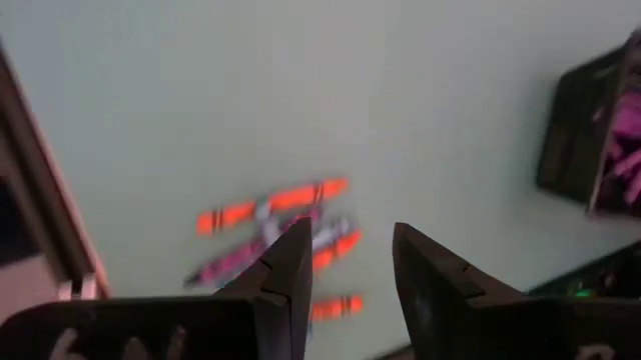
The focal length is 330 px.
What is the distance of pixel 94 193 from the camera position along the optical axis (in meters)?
0.171

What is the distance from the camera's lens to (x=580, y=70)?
8.60 inches

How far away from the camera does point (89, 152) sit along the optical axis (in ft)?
0.553

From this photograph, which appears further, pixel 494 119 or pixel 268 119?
pixel 494 119

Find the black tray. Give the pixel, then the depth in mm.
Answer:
(586, 131), 204 mm

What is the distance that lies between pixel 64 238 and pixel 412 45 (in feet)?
0.740

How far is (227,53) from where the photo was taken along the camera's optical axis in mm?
178

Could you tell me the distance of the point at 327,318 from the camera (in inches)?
8.17

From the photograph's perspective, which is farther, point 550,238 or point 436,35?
point 550,238

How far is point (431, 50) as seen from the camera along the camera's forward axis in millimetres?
204

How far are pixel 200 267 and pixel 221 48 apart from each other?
4.90 inches

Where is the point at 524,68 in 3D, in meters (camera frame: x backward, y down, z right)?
(-0.220, -0.078, 0.139)

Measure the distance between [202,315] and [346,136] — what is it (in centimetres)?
17.0

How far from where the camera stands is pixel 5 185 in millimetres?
159

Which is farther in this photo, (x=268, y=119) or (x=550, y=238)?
(x=550, y=238)

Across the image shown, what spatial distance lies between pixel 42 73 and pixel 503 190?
282 millimetres

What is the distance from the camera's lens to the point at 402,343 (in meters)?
0.221

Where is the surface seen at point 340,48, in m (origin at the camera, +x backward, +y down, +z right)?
(-0.191, -0.079, 0.011)
